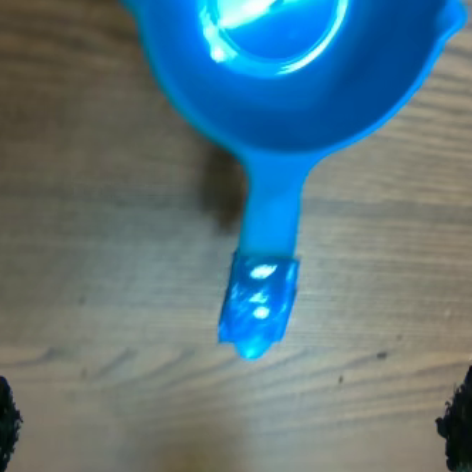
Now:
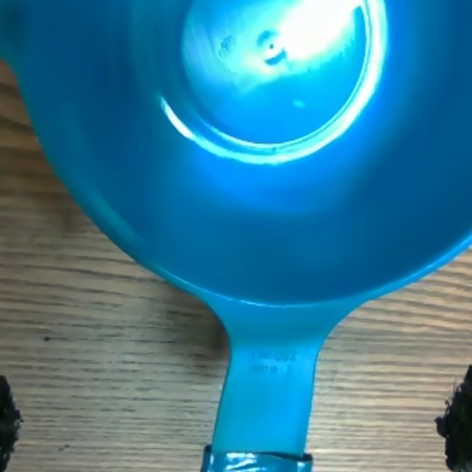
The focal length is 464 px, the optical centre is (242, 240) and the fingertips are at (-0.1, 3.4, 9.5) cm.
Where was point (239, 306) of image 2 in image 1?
[257, 153]
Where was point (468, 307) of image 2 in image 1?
[410, 185]
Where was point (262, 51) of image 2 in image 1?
out of view
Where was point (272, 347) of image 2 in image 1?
[274, 178]
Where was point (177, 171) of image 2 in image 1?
[215, 77]
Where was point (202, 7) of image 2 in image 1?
out of view
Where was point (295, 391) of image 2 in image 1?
[289, 211]
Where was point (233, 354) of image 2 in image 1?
[253, 185]
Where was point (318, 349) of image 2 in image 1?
[302, 180]
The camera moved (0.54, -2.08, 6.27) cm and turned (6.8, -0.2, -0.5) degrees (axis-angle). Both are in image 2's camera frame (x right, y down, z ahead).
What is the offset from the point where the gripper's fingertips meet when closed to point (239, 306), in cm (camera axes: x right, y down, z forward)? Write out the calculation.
Same point in image 1: (257, 153)
Lens distortion: small
With the camera's turn undone = (257, 153) rotated by (-6.8, 0.2, 0.5) degrees = (259, 209)
Parallax in y = 209 − 306 = -97 px
Pixels from centre = 209 − 240 = -31 px
Depth = (focal length × move down − pixels from centre × move ahead) ÷ parallax = (464 × (-2.08) − (-31) × 6.27) ÷ (-97) = (-965.12 − (-194.37)) ÷ (-97) = -770.75 ÷ (-97) = 7.9 cm
Right of the camera = (x − centre x) × depth ÷ focal length = (239 − 242) × 7.9 ÷ 464 = -0.1 cm
Down from the camera = (y − centre y) × depth ÷ focal length = (306 − 240) × 7.9 ÷ 464 = 1.1 cm
Offset = (right, down, depth) − fingertips = (-0.1, 1.1, 7.9) − (-0.1, 3.4, 9.5) = (0.0, -2.3, -1.6) cm
Between the fingers? no
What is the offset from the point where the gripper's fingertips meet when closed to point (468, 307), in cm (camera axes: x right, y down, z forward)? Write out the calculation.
Same point in image 1: (410, 185)
Lens distortion: small
With the camera's turn undone = (410, 185) rotated by (-6.8, 0.2, 0.5) degrees = (411, 242)
Parallax in y = 242 − 307 = -65 px
Pixels from centre = 242 − 240 = 2 px
Depth = (focal length × move down − pixels from centre × move ahead) ÷ parallax = (464 × (-2.08) − 2 × 6.27) ÷ (-65) = (-965.12 − 12.54) ÷ (-65) = -977.66 ÷ (-65) = 15.0 cm
Right of the camera = (x − centre x) × depth ÷ focal length = (468 − 242) × 15.0 ÷ 464 = 7.3 cm
Down from the camera = (y − centre y) × depth ÷ focal length = (307 − 240) × 15.0 ÷ 464 = 2.2 cm
Offset = (right, down, depth) − fingertips = (7.3, 2.2, 15.0) − (-0.1, 3.4, 9.5) = (7.4, -1.2, 5.5) cm
Between the fingers? no
